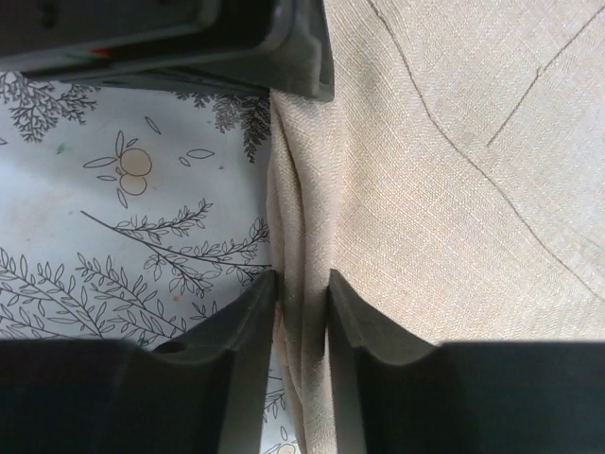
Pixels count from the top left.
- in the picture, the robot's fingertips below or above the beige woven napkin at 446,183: below
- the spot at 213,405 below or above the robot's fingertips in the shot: below
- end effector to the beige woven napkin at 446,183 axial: 3.7 cm
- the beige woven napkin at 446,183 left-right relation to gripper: right
